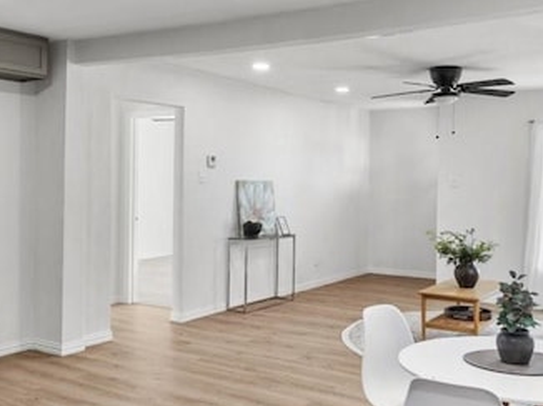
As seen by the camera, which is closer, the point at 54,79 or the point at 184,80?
the point at 54,79

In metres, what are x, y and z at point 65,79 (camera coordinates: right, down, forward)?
(-1.63, -0.99, 5.35)

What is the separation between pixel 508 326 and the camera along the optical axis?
2.67 meters

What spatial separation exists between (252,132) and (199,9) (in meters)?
3.42

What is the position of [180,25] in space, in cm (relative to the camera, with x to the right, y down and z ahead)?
(-64, -126, 473)

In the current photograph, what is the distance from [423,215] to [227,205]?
3.75 metres

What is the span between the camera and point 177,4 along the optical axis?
414 cm

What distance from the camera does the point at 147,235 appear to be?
34.5 ft

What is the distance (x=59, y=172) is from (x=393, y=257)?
5.98 meters

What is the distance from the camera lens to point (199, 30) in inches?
184

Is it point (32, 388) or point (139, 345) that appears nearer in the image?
point (32, 388)

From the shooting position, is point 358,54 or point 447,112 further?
point 447,112

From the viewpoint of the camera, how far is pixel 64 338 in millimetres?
5461

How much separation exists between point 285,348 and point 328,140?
160 inches

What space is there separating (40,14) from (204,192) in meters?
2.85

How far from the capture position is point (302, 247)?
8680mm

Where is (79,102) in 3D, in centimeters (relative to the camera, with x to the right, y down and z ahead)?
(-156, -82, 548)

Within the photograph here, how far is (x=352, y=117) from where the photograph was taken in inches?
384

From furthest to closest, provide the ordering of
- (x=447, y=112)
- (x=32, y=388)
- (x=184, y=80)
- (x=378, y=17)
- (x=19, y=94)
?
1. (x=447, y=112)
2. (x=184, y=80)
3. (x=19, y=94)
4. (x=32, y=388)
5. (x=378, y=17)

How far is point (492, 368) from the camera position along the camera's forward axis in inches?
103

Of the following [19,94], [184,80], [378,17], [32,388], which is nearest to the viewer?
[378,17]

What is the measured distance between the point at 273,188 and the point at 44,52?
11.2ft

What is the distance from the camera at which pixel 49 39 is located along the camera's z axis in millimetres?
5334
